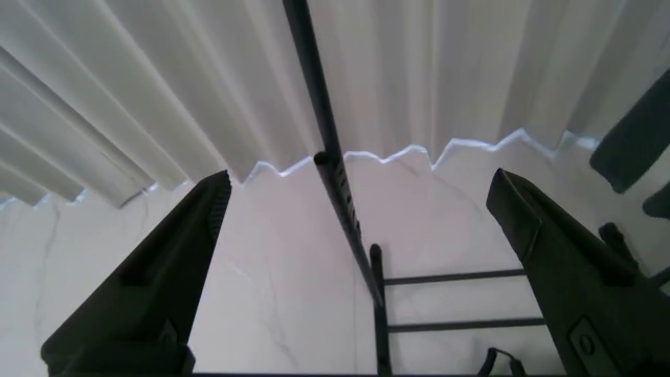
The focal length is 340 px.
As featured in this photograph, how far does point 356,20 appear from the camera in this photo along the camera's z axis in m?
0.89

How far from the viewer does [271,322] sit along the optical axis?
107.1 centimetres

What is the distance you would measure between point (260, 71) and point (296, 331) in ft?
2.63

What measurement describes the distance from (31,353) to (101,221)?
20.08 inches

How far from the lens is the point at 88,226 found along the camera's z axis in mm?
1425

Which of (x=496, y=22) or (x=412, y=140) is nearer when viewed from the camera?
(x=496, y=22)

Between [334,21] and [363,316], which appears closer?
[334,21]

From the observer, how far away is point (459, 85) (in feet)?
3.50

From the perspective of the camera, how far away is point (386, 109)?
114.8 cm

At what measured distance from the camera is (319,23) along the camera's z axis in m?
0.90

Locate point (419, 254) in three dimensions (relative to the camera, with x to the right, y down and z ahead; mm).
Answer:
(284, 207, 1106)

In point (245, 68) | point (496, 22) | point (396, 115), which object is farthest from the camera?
point (396, 115)

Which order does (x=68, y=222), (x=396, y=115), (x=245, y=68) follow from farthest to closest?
(x=68, y=222) > (x=396, y=115) > (x=245, y=68)

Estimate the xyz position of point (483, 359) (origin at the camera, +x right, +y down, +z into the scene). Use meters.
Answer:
(0.408, 0.454, 0.911)

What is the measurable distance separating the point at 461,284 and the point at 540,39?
73.0cm

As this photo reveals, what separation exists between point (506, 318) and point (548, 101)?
0.70 metres

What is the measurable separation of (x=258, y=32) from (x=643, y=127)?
860 millimetres

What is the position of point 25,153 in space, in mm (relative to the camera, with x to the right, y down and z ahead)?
(-1193, -150, 1309)

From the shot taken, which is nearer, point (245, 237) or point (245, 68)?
point (245, 68)

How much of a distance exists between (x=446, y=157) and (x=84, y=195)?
1.58m

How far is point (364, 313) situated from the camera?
1.03 metres

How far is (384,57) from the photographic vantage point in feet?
3.24

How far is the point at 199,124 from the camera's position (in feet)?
3.75
